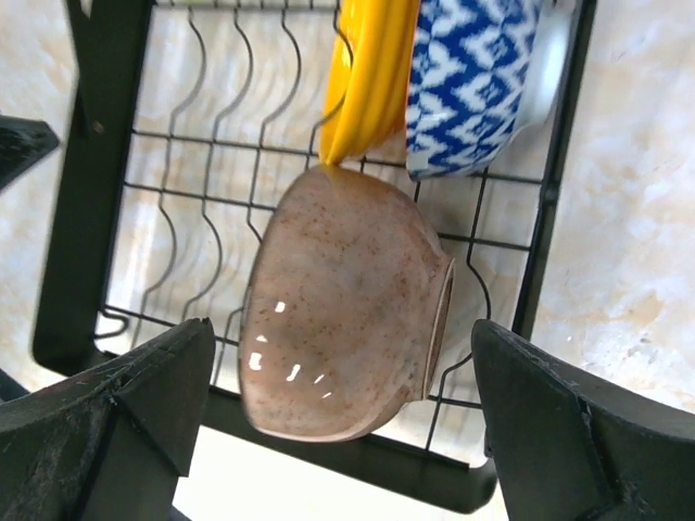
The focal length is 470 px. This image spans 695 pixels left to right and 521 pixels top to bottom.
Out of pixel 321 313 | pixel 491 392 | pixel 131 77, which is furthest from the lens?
pixel 131 77

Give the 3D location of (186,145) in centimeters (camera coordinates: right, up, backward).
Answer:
(-11.9, 8.5, -34.8)

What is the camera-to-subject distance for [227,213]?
0.336 meters

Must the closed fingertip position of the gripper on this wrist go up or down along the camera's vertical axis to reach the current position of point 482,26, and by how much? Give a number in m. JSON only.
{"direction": "up", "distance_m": 0.107}

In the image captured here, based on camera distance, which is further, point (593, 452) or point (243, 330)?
point (243, 330)

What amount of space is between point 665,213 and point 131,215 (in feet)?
1.170

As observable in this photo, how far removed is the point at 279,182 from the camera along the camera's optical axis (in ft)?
1.061

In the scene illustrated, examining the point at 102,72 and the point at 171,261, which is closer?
the point at 102,72

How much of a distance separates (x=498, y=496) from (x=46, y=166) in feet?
1.383

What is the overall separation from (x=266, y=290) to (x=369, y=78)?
91mm

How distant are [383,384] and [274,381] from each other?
4.3 centimetres

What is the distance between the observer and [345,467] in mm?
267

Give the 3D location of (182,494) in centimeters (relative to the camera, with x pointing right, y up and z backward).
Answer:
(-12.2, -17.4, -34.6)

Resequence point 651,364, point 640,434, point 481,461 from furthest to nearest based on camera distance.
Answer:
point 481,461, point 651,364, point 640,434

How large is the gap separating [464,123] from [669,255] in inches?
5.94

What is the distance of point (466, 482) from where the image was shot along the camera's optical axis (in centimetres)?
25.8

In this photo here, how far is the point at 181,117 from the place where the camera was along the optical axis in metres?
0.349

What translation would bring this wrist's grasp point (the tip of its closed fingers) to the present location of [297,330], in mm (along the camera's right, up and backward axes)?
(-16, -4, -25)

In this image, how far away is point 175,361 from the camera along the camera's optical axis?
11.7 centimetres

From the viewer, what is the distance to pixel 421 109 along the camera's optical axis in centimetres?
18.4

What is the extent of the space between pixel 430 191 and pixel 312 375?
0.156 metres

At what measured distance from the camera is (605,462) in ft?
0.233

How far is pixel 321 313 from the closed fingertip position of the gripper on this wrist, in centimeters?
2.5

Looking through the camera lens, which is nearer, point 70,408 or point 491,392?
point 70,408

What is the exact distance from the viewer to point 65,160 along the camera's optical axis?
29.0cm

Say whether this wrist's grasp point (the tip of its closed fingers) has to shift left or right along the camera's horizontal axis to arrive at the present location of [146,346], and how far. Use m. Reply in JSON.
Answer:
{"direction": "left", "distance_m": 0.046}

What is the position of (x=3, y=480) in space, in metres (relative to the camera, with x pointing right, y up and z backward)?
(-0.044, -0.028, -0.059)
